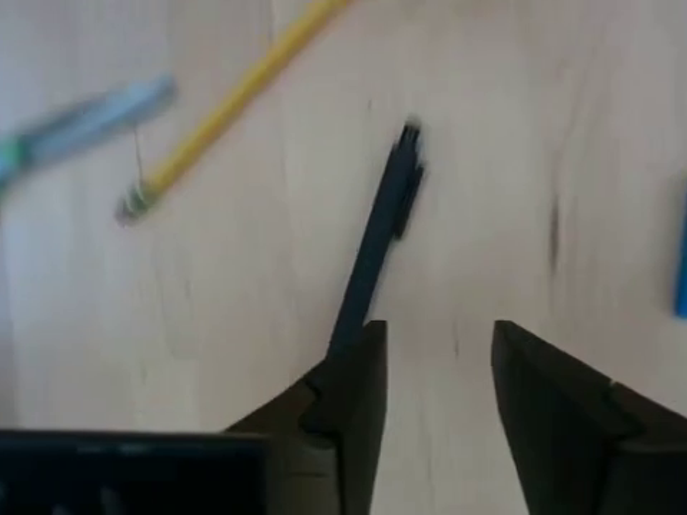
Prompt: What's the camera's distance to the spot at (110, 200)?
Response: 20.9 cm

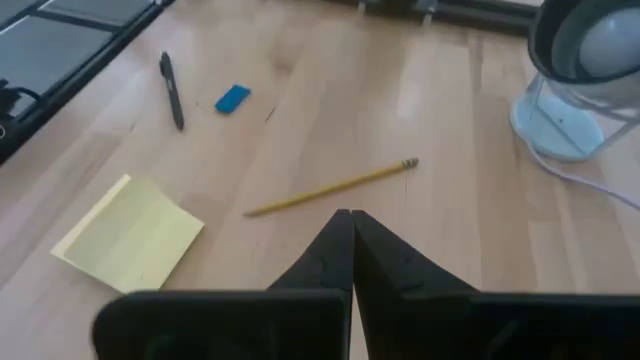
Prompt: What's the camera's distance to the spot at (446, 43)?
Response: 49.0 cm

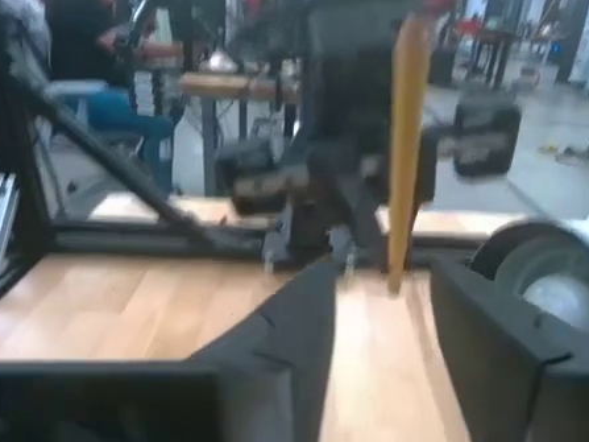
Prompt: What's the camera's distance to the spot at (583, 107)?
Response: 406.4 cm

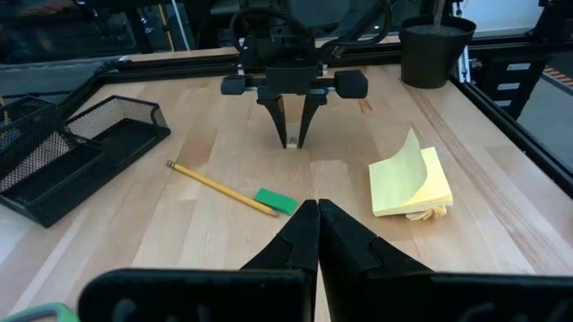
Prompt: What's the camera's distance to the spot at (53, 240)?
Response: 31.4 cm

